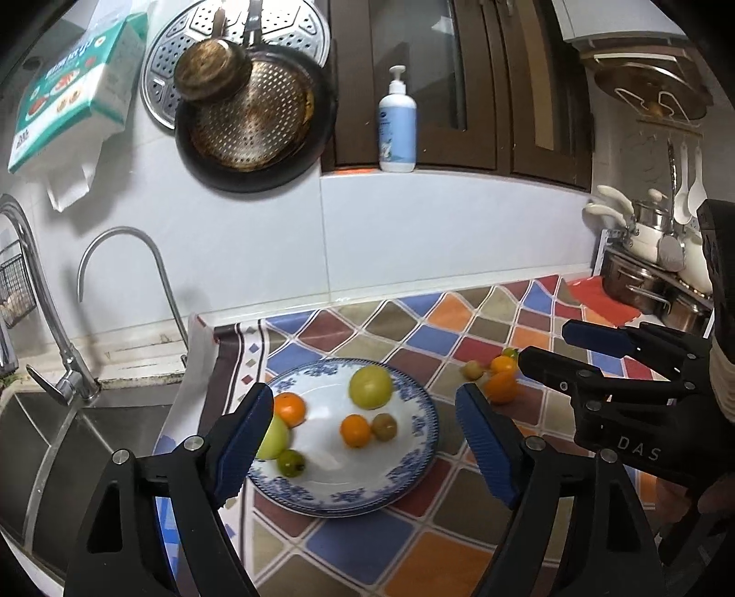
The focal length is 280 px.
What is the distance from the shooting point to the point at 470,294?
0.493 meters

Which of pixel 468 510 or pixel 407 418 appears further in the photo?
pixel 407 418

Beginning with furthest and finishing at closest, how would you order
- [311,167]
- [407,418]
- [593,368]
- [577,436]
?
1. [311,167]
2. [407,418]
3. [593,368]
4. [577,436]

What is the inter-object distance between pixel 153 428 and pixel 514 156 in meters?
0.834

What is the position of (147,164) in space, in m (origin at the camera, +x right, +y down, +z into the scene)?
(-0.326, -0.222, 0.285)

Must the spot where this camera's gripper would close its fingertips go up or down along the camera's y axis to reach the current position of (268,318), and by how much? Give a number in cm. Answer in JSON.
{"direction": "up", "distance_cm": 2.5}

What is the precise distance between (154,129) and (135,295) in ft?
0.906

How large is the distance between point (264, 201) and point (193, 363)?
0.813 ft

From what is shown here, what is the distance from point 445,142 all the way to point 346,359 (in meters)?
0.434

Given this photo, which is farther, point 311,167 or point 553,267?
point 553,267

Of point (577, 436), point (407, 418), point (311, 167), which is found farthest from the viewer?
point (311, 167)

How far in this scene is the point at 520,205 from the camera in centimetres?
47.5

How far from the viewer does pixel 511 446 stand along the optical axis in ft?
0.232

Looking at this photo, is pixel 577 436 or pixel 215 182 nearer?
pixel 577 436

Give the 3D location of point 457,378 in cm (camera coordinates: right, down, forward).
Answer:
(12.4, 8.8, 35.3)

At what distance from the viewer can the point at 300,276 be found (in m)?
0.439

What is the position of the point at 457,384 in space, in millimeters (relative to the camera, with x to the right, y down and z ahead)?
(120, 93, 344)

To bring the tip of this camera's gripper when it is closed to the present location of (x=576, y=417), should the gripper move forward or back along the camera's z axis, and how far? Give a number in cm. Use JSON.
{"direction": "back", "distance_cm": 4.9}

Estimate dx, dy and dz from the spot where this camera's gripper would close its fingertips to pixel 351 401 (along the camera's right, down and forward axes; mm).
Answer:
(-15, 70, 193)

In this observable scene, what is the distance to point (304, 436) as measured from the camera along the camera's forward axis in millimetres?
279

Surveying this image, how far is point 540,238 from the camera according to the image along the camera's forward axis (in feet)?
1.715

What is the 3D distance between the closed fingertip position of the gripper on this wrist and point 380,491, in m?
0.148

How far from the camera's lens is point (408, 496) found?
21.5 centimetres

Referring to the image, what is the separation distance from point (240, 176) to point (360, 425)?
33.8 centimetres

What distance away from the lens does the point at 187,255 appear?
0.371 metres

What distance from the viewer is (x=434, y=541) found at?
0.172m

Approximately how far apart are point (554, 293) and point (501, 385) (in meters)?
0.384
